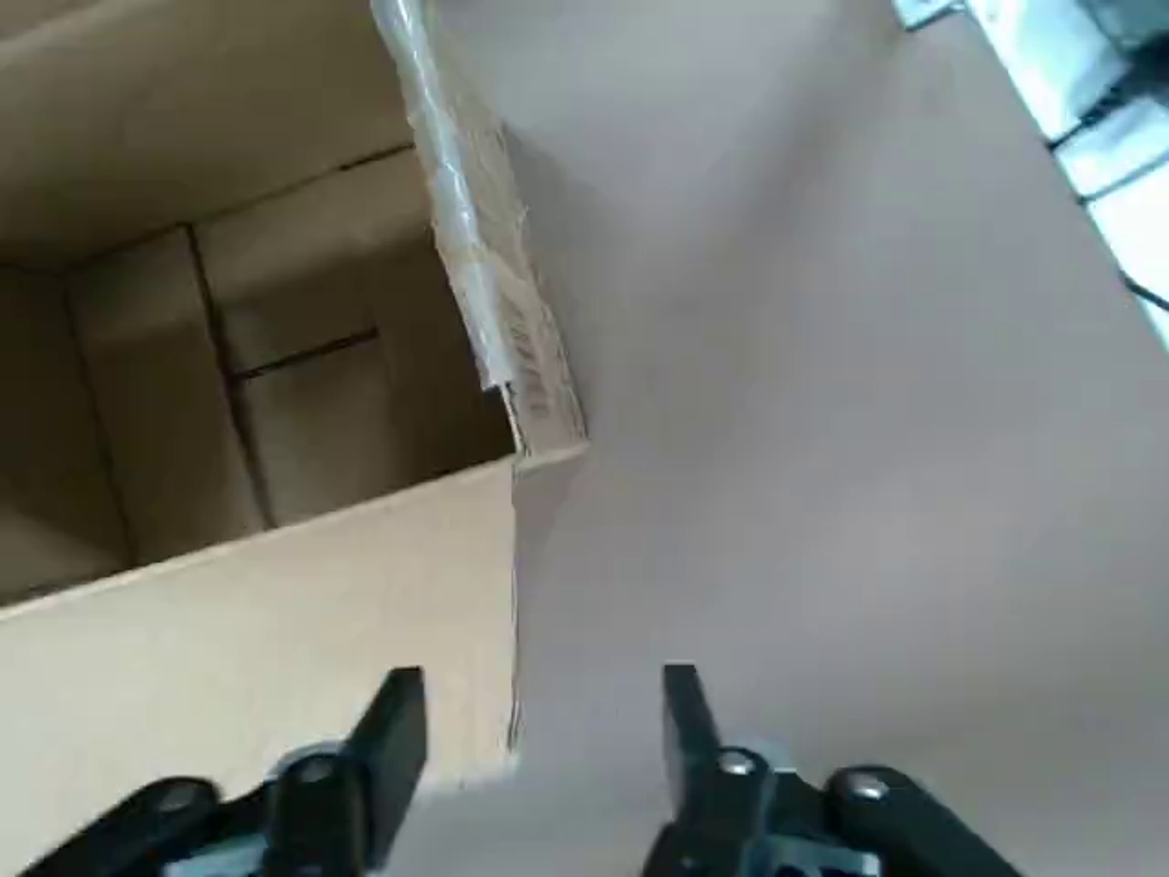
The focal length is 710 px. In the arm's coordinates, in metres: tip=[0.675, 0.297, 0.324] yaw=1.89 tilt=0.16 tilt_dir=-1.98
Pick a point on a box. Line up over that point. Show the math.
Box: at (285, 375)
Going straight down, the gripper lands at: (634, 520)
Gap right in the image ≈ -0.245 m
Gap up in the image ≈ 0.101 m
Image right, in the arm's axes = (cos(yaw), sin(yaw)) = (cos(1.89), sin(1.89)) = (-0.314, 0.949)
Image up, in the arm's axes = (-sin(yaw), cos(yaw)) = (-0.949, -0.314)
Move = gap right × image right + gap up × image up = -0.245 × (-0.314, 0.949) + 0.101 × (-0.949, -0.314) = (-0.019, -0.264) m
Target = tip + move = (0.675, 0.297) + (-0.019, -0.264) = (0.656, 0.033) m
Length of the move = √((-0.019)² + (-0.264)²) = 0.265 m
Lined up to begin with (within 0.02 m)? 0.265 ≥ 0.02, so no
